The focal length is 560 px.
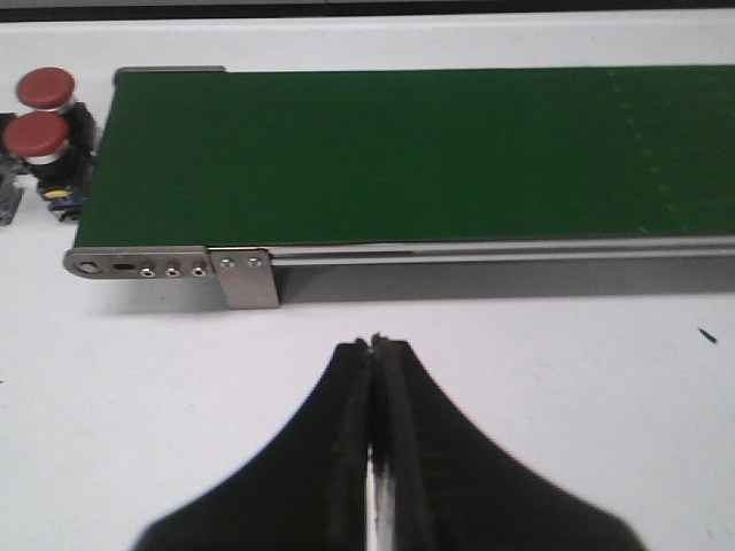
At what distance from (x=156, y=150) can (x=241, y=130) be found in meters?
0.055

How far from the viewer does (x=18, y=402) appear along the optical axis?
0.340 m

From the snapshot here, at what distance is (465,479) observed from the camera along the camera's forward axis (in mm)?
68

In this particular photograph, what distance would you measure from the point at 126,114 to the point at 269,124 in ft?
0.312

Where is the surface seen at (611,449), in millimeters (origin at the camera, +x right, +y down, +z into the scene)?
(144, 118, 336)

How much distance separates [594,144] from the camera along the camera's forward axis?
1.237 feet

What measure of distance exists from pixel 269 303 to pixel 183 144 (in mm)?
118

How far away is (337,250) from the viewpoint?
329mm

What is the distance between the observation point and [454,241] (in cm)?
33.1

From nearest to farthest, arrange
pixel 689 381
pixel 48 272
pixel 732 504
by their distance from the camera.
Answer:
pixel 732 504 < pixel 689 381 < pixel 48 272

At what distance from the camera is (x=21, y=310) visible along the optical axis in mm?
373

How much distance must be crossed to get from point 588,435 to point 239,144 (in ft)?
0.930

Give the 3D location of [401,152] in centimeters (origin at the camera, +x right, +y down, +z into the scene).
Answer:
(2.2, -6.4, 36.9)

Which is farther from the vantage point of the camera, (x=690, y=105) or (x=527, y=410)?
(x=690, y=105)

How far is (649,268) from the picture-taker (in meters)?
0.409

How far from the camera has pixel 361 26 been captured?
1.814 ft

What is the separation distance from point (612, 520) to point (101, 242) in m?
0.317

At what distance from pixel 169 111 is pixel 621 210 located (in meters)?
0.300

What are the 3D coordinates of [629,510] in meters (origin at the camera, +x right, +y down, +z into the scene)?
(0.146, 0.146, 0.318)

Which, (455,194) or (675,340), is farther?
(675,340)

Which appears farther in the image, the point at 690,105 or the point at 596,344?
the point at 690,105

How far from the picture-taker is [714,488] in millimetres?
326

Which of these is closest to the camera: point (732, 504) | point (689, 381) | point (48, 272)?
point (732, 504)
